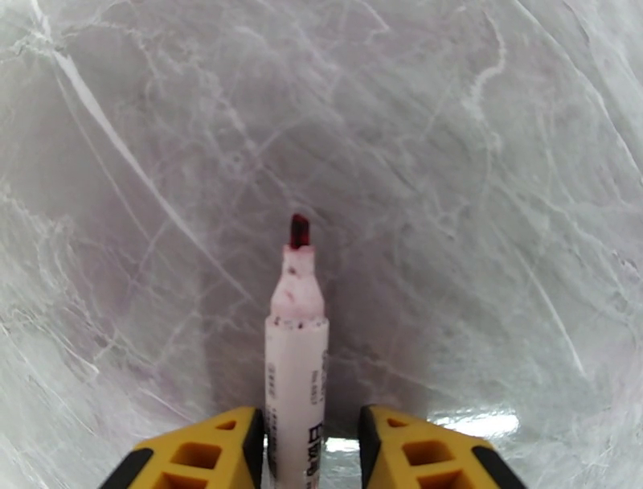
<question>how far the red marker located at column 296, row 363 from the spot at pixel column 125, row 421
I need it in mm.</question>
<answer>That's roughly 81mm.</answer>
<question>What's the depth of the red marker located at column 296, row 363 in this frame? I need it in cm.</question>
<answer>Close to 7.4cm.</answer>
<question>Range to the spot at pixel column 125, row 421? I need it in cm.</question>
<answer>It's roughly 9.8cm from the lens.</answer>
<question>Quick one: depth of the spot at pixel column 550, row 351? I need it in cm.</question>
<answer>Its depth is about 8.6cm.</answer>
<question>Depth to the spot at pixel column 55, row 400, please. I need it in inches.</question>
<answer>About 4.0in from the camera.</answer>
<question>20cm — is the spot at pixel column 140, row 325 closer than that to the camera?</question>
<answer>yes</answer>
